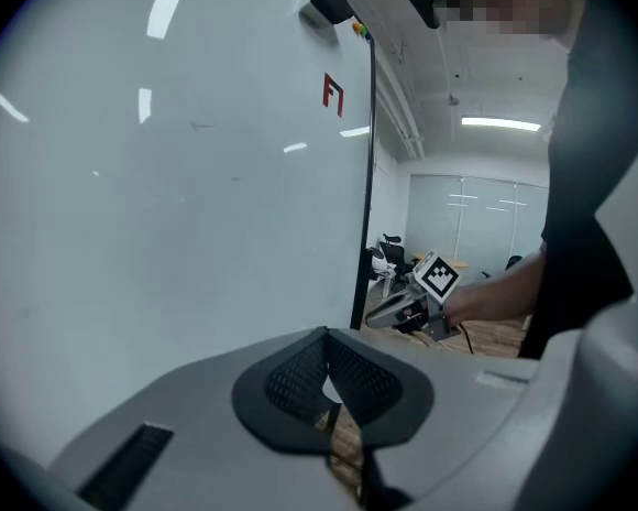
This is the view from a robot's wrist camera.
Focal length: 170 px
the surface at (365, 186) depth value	1.0 feet.
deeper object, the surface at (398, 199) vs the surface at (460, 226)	The surface at (398, 199).
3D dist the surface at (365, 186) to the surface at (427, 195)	11.2 feet.
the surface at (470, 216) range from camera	7.8 feet.
